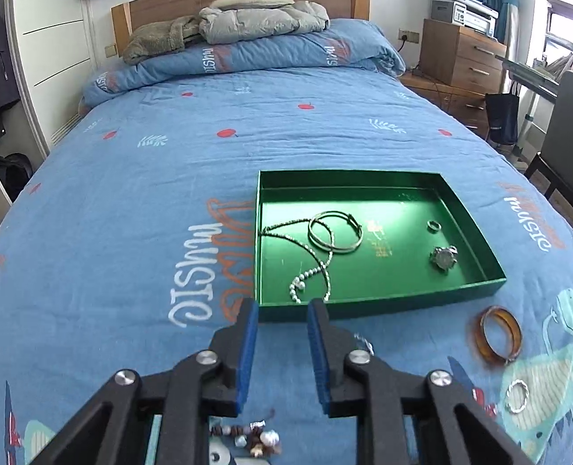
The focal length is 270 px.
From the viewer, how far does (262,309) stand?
0.239 m

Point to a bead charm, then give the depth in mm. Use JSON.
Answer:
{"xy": [256, 441], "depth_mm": 179}

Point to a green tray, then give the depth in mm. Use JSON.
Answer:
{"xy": [380, 308], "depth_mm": 250}

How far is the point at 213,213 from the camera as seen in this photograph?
37.4cm

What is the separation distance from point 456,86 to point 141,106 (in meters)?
1.734

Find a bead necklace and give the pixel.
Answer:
(309, 272)

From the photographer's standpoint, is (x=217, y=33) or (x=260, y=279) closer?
(x=260, y=279)

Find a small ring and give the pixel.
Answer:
(433, 226)

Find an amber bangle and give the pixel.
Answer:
(500, 336)

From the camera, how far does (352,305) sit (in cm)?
24.3

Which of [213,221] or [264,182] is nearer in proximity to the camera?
[213,221]

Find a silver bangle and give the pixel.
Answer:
(336, 238)

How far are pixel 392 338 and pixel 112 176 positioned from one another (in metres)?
0.554

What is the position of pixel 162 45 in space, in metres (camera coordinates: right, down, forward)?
(-0.535, -0.816, 0.886)

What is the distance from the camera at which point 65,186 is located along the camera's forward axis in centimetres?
46.4

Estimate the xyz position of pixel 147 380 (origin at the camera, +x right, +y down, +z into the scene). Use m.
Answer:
(-0.041, 0.044, 0.065)

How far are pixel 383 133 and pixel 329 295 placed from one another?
1.513 feet

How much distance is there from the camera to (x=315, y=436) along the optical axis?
0.610 feet

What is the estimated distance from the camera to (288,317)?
0.252 m

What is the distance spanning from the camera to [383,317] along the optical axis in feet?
0.854

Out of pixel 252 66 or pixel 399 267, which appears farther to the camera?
pixel 252 66

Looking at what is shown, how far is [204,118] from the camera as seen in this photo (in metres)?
0.636

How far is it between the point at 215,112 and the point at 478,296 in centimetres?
70.2
